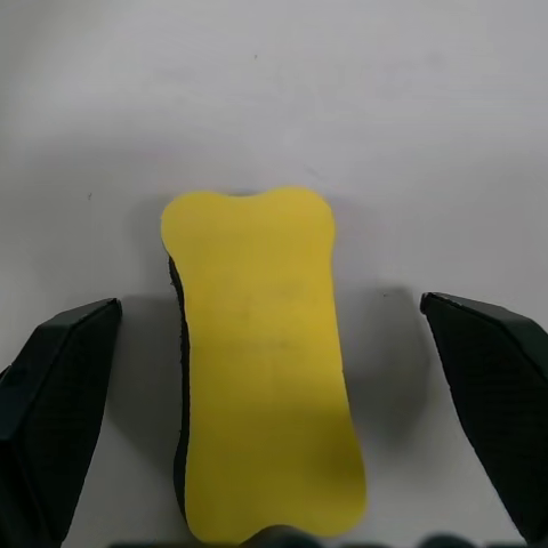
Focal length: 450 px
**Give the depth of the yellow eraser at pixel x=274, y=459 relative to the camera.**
0.081 m

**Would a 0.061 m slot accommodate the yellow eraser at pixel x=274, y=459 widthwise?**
Yes

